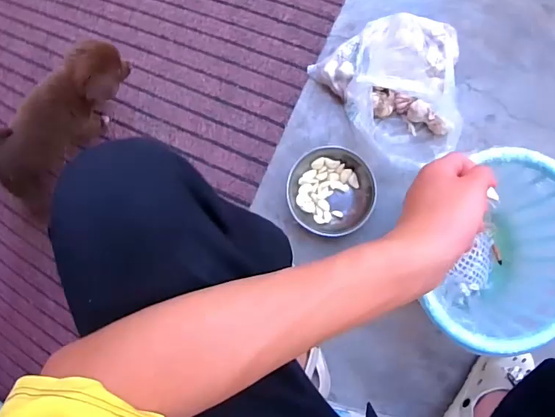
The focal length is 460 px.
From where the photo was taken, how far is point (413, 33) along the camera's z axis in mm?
696

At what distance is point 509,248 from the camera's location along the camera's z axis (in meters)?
0.641

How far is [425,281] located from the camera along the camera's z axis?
0.283 meters

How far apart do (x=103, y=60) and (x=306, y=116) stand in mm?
357

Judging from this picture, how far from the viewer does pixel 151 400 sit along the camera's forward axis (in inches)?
9.06

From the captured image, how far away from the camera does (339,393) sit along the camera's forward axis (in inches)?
28.63

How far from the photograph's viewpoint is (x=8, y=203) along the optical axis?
81.3 cm

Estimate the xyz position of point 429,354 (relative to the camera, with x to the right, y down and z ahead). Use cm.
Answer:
(24.5, 24.8, 69.7)

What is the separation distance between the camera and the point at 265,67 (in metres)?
0.792

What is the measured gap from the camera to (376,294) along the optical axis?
0.889 ft

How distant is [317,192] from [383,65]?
23.1cm

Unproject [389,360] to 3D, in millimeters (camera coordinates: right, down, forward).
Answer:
(177, 252, 702)

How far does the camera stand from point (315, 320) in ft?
0.848

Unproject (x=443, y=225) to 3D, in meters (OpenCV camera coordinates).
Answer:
(0.109, 0.013, 0.287)
